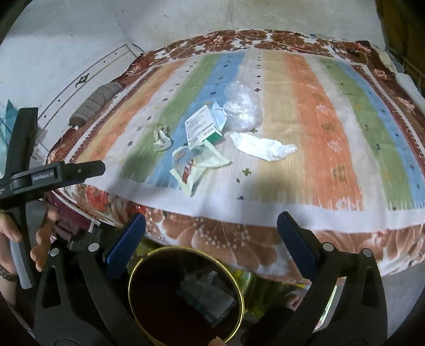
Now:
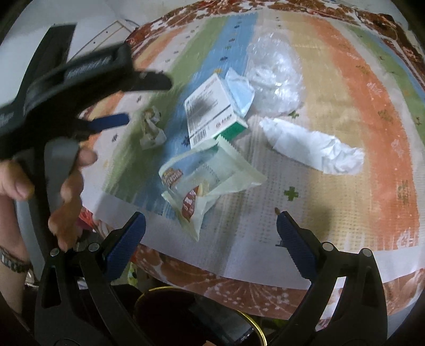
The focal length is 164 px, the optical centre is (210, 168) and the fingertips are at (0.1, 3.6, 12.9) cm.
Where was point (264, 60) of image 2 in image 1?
[233, 97]
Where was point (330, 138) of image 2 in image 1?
[273, 141]
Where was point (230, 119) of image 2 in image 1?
[212, 130]
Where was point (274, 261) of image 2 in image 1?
[237, 207]
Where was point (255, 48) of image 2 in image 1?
[228, 90]
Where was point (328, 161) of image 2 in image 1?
[271, 154]
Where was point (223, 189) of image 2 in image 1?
[205, 164]
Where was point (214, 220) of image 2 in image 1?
[200, 186]
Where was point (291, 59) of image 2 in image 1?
[250, 97]
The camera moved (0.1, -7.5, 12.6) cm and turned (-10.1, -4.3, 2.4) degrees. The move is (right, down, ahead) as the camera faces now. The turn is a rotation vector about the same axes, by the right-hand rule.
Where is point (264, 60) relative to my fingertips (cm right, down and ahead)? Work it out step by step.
Match in image 1: (233, 97)
Lens distortion: too large to triangulate
Depth by eye ≈ 15.1 cm
Right of the camera ≈ 6.1 cm
Down from the camera ≈ -12.4 cm
Offset = (right, down, depth) − fingertips = (6.1, -12.4, 15.1) − (0.1, 3.6, 12.9) = (6.0, -16.0, 2.2) cm
Would the fingertips close on that exact spot? no
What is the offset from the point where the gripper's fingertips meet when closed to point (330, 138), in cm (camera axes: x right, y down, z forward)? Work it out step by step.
Match in image 1: (273, 141)
Lens distortion: too large to triangulate
Depth by eye ≈ 15.1 cm
Right of the camera ≈ 14.0 cm
Down from the camera ≈ -3.5 cm
Offset = (right, down, depth) − fingertips = (14.0, -3.5, 15.1) − (0.1, 3.6, 12.9) = (13.9, -7.1, 2.2) cm
Would the fingertips close on that exact spot? no
